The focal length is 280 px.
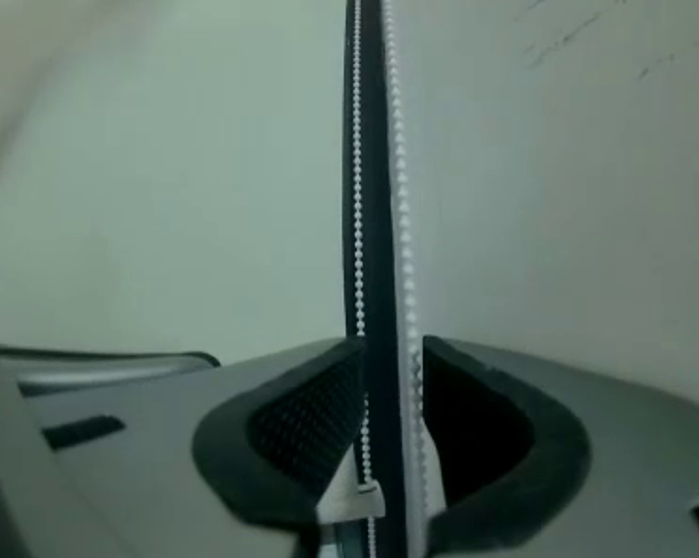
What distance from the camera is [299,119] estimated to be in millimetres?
161

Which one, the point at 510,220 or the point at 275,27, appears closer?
the point at 510,220

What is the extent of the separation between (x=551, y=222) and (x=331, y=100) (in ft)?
0.512

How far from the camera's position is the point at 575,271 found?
2.75 inches

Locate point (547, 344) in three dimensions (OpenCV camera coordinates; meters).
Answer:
(0.063, 0.025, 0.082)

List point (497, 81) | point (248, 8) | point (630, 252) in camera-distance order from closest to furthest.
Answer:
point (630, 252), point (497, 81), point (248, 8)

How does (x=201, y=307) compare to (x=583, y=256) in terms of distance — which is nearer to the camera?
(x=583, y=256)

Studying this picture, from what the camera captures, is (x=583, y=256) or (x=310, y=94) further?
(x=310, y=94)

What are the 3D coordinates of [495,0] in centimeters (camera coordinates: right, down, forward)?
(5.8, -11.2, 7.1)

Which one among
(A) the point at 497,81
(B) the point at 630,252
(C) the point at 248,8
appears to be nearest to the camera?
(B) the point at 630,252

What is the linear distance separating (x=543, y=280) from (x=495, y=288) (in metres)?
0.021

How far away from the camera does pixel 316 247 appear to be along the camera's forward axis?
0.532 feet

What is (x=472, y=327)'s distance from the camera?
0.113 m

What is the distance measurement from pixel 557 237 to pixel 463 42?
9.8 centimetres

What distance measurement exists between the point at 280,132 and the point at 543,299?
165 mm

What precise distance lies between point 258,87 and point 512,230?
6.85 inches

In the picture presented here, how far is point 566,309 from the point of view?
0.244ft

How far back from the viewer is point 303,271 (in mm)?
163

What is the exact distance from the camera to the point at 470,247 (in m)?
0.110

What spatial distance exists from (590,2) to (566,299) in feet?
0.309

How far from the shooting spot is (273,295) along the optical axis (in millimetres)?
165

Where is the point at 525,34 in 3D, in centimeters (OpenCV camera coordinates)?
(6.3, -8.7, 6.6)

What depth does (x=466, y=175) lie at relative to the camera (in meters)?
0.106
